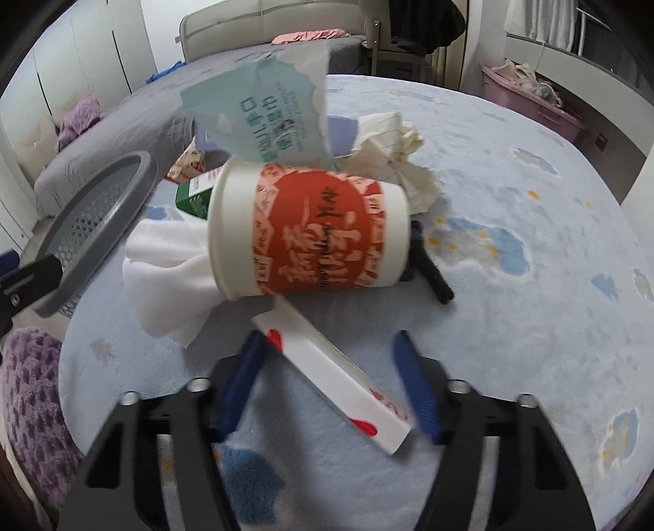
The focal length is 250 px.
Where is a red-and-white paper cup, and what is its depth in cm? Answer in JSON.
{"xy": [287, 229], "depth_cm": 9.4}
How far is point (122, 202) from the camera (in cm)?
17.8
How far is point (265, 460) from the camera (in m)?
0.094
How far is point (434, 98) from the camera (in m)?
0.330
